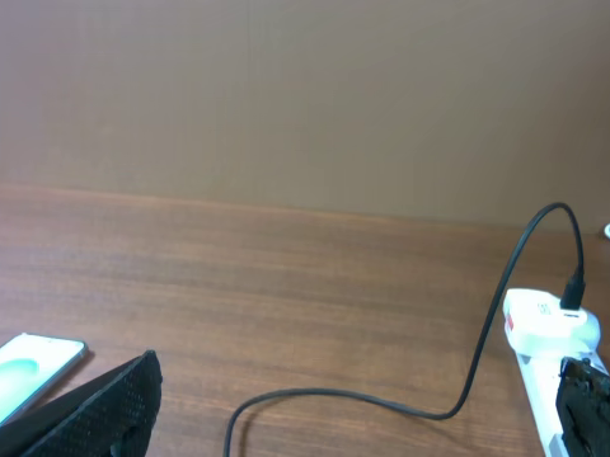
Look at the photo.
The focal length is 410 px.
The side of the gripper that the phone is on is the left.
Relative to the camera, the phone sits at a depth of 313 millimeters.
